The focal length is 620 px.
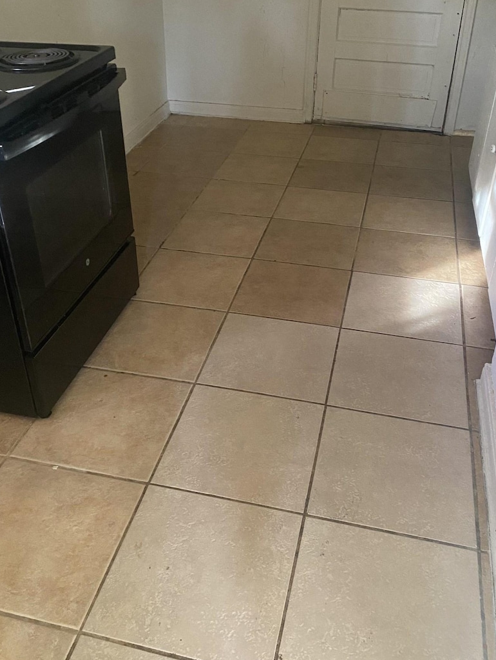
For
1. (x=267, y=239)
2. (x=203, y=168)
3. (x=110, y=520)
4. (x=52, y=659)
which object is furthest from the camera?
(x=203, y=168)

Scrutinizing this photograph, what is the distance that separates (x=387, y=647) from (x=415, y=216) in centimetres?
199

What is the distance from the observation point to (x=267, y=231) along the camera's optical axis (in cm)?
270

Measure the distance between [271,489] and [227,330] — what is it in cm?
68

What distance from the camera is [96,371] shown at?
193 centimetres

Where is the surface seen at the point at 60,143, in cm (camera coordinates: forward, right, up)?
(156, -48, 48)

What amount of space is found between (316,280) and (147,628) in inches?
56.0

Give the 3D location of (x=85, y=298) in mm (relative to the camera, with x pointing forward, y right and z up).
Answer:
(1852, -488, 95)

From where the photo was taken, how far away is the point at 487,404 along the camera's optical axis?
170cm

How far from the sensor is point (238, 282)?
2355 mm

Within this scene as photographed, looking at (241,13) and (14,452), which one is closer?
(14,452)

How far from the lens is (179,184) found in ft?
10.3

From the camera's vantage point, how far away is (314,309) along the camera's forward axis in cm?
221

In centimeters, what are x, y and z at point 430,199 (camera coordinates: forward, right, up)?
(296, 88, 63)

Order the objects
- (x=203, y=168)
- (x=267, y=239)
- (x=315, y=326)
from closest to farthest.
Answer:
1. (x=315, y=326)
2. (x=267, y=239)
3. (x=203, y=168)

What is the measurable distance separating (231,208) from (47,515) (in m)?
1.77

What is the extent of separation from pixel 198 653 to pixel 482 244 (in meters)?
1.78

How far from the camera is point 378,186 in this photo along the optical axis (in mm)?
3094

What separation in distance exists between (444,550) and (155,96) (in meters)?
3.23

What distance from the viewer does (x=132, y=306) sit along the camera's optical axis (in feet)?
7.28

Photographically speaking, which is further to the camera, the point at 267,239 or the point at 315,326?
the point at 267,239

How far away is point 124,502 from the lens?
153 cm

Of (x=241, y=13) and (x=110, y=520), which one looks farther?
(x=241, y=13)
